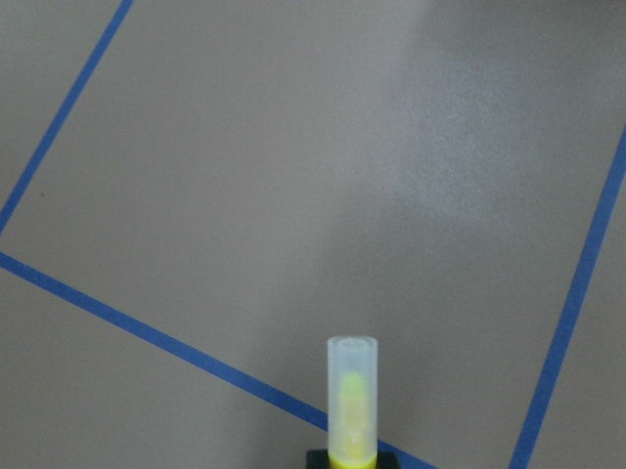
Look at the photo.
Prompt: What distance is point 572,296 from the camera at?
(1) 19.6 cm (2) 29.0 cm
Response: (2)

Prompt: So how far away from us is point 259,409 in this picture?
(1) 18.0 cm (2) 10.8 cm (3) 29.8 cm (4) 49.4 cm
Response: (3)

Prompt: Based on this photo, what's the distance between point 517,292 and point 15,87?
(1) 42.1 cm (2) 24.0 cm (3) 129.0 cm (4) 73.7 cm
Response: (1)

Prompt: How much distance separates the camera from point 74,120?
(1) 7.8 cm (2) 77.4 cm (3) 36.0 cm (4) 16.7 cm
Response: (3)

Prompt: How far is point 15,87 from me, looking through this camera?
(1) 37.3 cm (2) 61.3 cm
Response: (1)

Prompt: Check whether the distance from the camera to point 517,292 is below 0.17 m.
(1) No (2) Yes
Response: (1)

